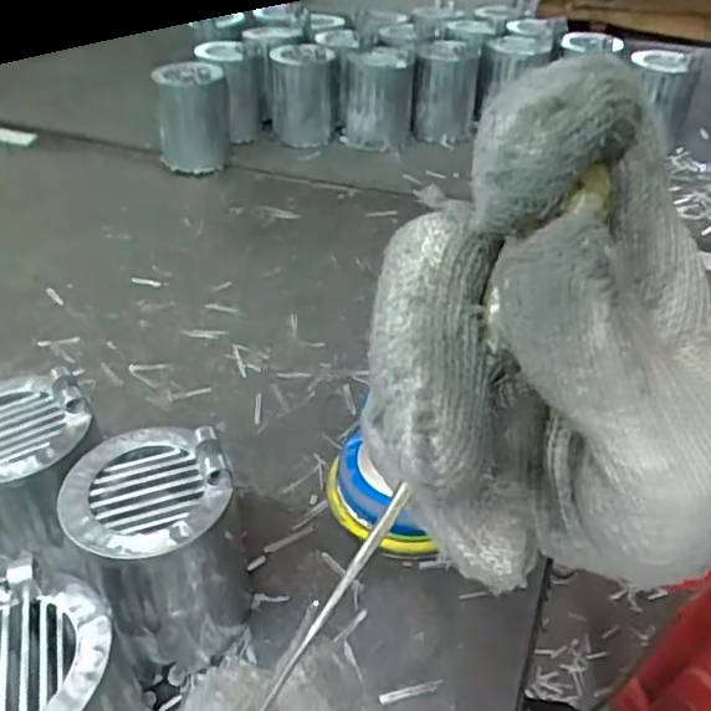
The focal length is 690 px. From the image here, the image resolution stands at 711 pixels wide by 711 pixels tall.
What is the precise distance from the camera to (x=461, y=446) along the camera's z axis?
13.6 centimetres

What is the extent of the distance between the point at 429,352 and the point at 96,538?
0.255m

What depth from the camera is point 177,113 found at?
2.904ft

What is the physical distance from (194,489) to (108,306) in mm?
383

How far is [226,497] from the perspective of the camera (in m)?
0.357

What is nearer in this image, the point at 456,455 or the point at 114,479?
the point at 456,455

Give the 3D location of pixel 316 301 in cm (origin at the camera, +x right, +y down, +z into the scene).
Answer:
(-3.9, -5.4, 69.2)

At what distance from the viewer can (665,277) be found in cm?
16.1

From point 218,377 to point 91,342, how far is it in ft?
0.431

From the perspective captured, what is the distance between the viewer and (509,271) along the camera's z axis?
0.127 meters

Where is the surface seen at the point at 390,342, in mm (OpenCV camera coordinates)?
(7, -3, 144)

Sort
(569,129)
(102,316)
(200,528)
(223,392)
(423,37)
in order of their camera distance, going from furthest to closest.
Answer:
(423,37) > (102,316) > (223,392) > (200,528) > (569,129)

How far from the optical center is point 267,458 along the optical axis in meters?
0.531

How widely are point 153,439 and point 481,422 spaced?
0.286 meters

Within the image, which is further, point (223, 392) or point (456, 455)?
point (223, 392)

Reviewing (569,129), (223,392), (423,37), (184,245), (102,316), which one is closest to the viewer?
(569,129)

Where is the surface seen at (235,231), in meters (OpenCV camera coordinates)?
(-0.140, -0.145, 0.810)

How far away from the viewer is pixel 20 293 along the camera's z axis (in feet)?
2.295

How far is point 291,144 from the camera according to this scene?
1.012 metres

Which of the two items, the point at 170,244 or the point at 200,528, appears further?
the point at 170,244

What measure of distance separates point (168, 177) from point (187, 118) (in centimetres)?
7.9

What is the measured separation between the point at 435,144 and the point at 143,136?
0.646 meters

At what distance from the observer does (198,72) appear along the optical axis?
0.850m
